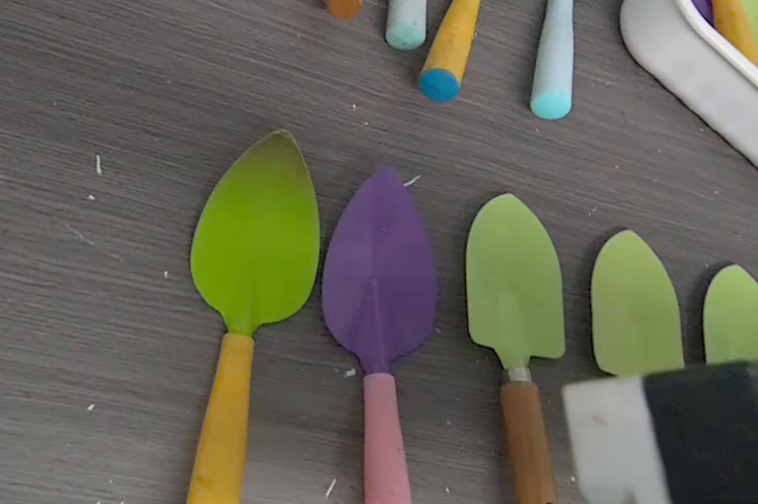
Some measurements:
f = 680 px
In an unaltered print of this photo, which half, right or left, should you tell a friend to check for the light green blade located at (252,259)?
Left.
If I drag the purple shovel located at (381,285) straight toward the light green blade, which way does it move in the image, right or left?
Left.
